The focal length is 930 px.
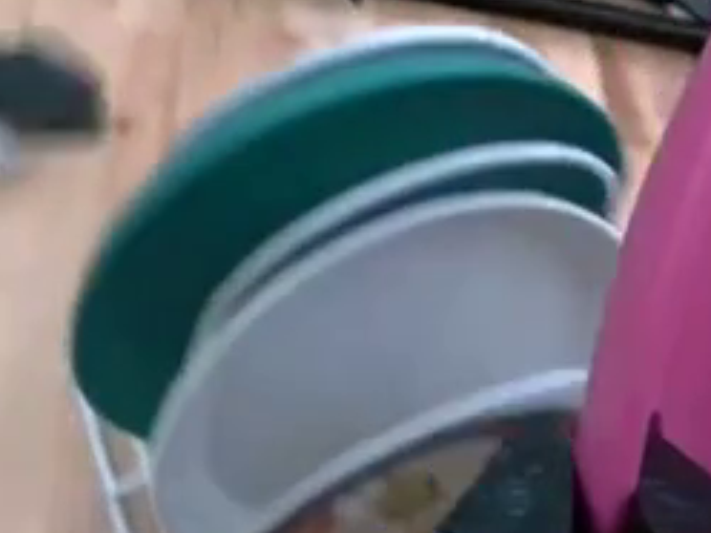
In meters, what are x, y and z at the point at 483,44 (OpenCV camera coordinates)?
(0.048, -0.081, 0.341)

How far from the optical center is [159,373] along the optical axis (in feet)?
1.183

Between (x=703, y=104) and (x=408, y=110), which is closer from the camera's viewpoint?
(x=703, y=104)

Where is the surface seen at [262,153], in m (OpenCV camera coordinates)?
(-0.029, -0.036, 0.309)

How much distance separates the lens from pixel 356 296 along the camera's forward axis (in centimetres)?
29.1

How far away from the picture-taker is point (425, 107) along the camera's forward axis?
31.8 centimetres

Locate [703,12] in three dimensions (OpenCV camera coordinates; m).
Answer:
(0.306, -0.222, 0.789)

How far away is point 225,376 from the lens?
0.300m

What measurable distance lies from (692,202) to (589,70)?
687 mm

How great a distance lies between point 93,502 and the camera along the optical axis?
469mm

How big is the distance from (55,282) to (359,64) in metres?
0.279

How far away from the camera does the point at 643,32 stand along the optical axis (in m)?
0.766

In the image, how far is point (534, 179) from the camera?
33.1 cm

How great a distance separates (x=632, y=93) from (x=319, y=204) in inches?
19.38

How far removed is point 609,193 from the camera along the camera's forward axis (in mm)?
351

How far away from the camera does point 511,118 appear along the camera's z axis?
333 mm

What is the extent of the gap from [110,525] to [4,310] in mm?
132

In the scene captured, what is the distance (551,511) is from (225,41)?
2.036ft
